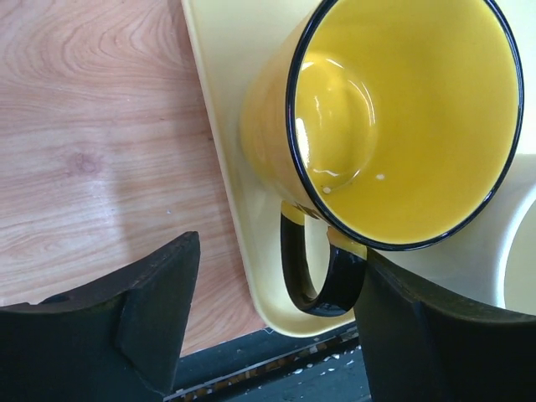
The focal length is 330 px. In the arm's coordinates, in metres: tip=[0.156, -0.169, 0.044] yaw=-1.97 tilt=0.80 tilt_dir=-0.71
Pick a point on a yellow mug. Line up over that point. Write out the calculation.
Yellow mug: at (380, 121)
Going straight down, the gripper lands at: (254, 230)
Offset right in the picture ≈ 0.059 m
Offset up in the picture ≈ 0.060 m
Picture right, in the arm's axes = (cos(yaw), sin(yaw)) = (cos(-1.97), sin(-1.97)) = (-0.389, -0.921)
Picture up, in the arm's axes = (-sin(yaw), cos(yaw)) = (0.921, -0.389)
Move = offset right × picture right + offset up × picture up = 0.059 × (-0.389, -0.921) + 0.060 × (0.921, -0.389) = (0.032, -0.078) m
Target = tip + move = (0.156, -0.169) + (0.032, -0.078) = (0.188, -0.247) m
Distance to move = √(0.032² + (-0.078)²) = 0.084 m
Lined up to begin with (within 0.02 m)? 0.084 ≥ 0.02, so no
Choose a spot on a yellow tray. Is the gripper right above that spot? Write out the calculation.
Yellow tray: at (235, 33)
Going straight down, the gripper lands at: (254, 230)
Offset right in the picture ≈ -0.012 m
Offset up in the picture ≈ 0.100 m
Picture right, in the arm's axes = (cos(yaw), sin(yaw)) = (cos(-1.97), sin(-1.97)) = (-0.389, -0.921)
Picture up, in the arm's axes = (-sin(yaw), cos(yaw)) = (0.921, -0.389)
Move = offset right × picture right + offset up × picture up = -0.012 × (-0.389, -0.921) + 0.100 × (0.921, -0.389) = (0.097, -0.028) m
Target = tip + move = (0.156, -0.169) + (0.097, -0.028) = (0.253, -0.197) m
Distance to move = √(0.097² + (-0.028)²) = 0.101 m
Lined up (within 0.02 m)? 0.101 ≥ 0.02, so no
